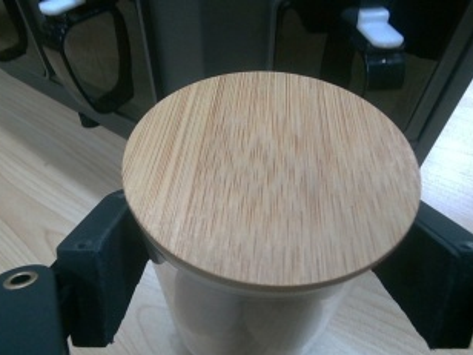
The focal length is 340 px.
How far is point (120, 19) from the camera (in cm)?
16.4
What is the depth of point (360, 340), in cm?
15.7
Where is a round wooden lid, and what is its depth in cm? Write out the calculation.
Location: (272, 180)
Endpoints: (122, 174), (419, 186)
Size in pixels = sqrt((419 - 122)^2 + (186 - 174)^2) = 297 px
Real size: about 6.5 cm
Distance = focal length * real size / size in pixels = 340 * 6.5 / 297 = 7.4 cm
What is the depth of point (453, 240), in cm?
6.8
